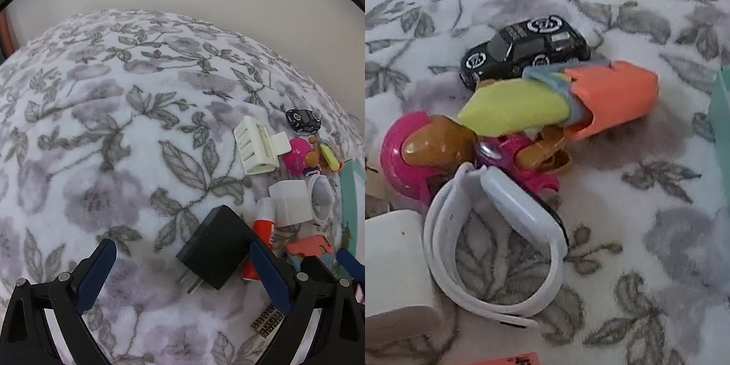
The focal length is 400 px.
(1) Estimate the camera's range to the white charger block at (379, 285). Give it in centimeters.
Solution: around 12.7 centimetres
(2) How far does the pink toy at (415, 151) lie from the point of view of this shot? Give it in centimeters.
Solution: around 15.2 centimetres
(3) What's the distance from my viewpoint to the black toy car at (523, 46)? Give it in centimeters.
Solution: around 20.9 centimetres
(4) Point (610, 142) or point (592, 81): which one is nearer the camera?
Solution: point (592, 81)
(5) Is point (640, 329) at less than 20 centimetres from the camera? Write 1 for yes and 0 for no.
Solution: 1
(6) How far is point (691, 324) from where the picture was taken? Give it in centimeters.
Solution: around 13.8 centimetres
